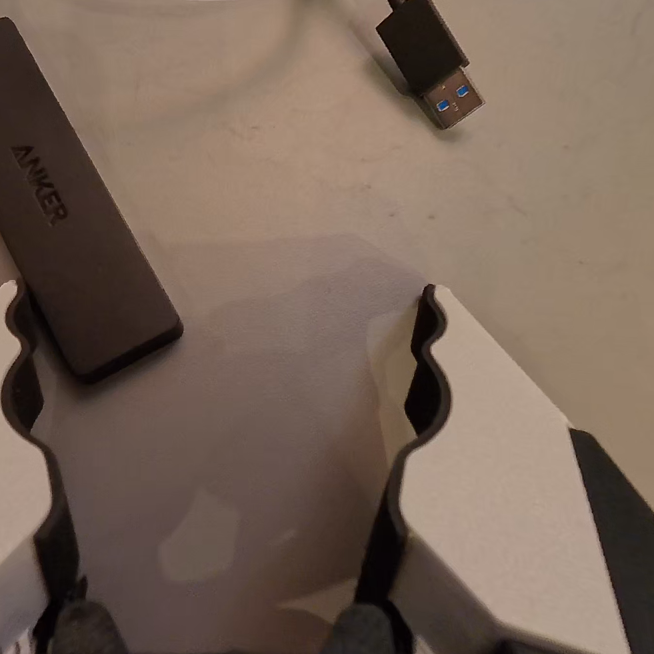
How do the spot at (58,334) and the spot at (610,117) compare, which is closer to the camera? The spot at (58,334).
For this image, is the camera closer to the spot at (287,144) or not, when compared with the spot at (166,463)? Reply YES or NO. NO.
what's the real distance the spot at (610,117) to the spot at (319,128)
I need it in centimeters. 8.8 cm.
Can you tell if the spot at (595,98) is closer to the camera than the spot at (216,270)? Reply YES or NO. NO.
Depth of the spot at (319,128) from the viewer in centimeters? 16.5 cm.
